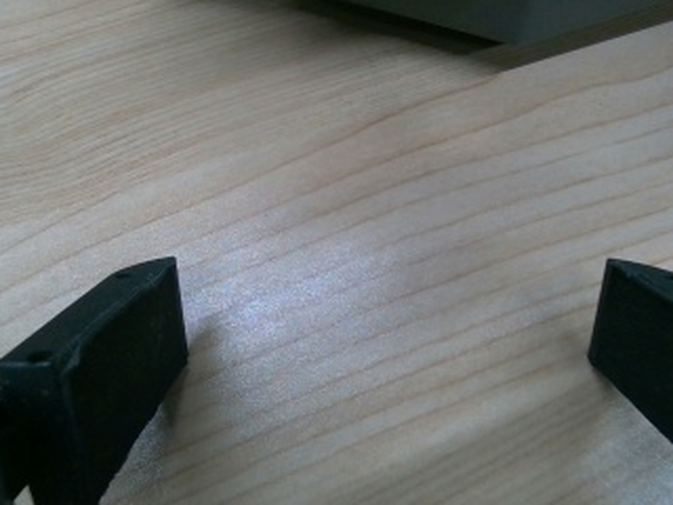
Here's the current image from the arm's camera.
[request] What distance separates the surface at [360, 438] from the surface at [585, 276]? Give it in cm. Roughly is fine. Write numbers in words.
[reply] Seven centimetres.
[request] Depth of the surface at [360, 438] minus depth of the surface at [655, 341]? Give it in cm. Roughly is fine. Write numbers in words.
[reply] Three centimetres.
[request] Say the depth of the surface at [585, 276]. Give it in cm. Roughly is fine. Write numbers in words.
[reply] Twelve centimetres.
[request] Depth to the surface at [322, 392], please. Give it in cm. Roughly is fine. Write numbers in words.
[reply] Eleven centimetres.
